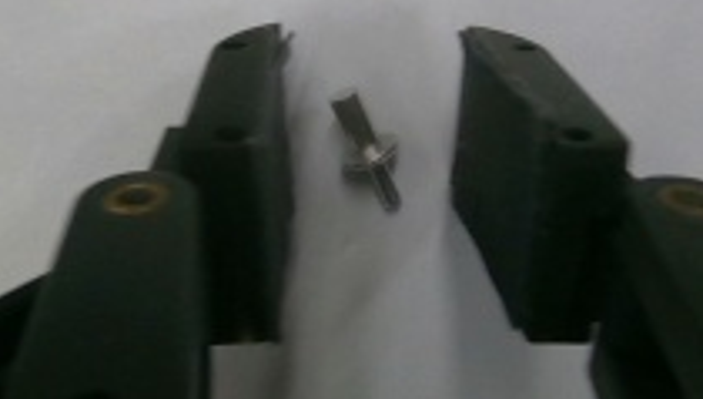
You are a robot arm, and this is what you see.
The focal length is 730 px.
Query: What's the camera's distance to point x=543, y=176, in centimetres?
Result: About 7.6 centimetres.
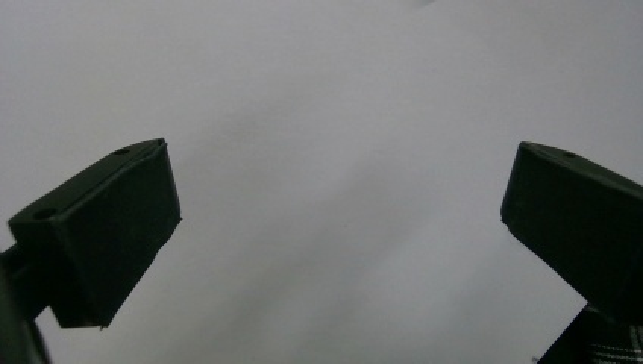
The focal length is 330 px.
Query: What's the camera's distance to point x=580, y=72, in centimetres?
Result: About 21.8 centimetres.
